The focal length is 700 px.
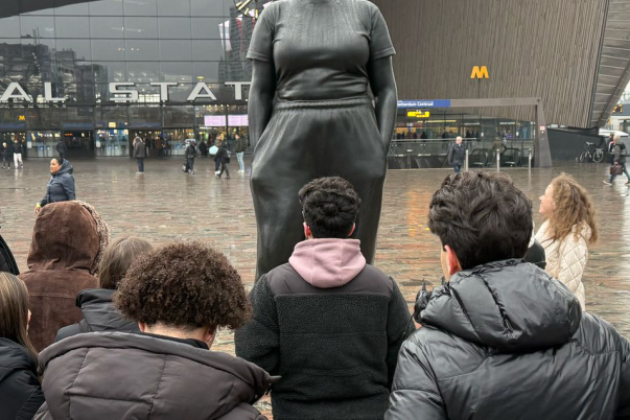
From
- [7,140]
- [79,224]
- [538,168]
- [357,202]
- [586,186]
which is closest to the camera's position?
[357,202]

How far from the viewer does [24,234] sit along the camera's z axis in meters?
11.5

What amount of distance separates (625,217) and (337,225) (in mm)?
12040

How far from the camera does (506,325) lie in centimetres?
160

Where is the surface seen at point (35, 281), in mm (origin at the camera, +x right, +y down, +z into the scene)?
(-1289, 328, 3294)

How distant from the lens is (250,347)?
248 centimetres

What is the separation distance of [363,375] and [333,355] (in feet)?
0.45

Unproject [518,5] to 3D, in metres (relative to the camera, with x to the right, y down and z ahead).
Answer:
(7.86, -7.87, 26.63)

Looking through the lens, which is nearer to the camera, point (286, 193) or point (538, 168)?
point (286, 193)

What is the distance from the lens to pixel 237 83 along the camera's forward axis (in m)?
39.0

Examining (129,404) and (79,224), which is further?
(79,224)

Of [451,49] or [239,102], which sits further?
[239,102]

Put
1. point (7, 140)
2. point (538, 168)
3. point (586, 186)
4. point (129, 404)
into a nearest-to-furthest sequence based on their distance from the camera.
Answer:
point (129, 404) < point (586, 186) < point (538, 168) < point (7, 140)

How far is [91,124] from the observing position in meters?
39.6

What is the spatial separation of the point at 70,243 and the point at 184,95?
121 feet

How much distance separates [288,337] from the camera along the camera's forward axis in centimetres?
250

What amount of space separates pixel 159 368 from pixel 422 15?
31895 millimetres

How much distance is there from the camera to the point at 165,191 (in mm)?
19122

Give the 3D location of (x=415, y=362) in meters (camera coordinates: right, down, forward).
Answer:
(0.24, 0.37, 1.71)

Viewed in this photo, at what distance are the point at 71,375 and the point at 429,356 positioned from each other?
83 centimetres

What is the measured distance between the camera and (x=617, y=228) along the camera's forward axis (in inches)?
466

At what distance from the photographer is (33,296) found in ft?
10.7

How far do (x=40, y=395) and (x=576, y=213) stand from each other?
352cm
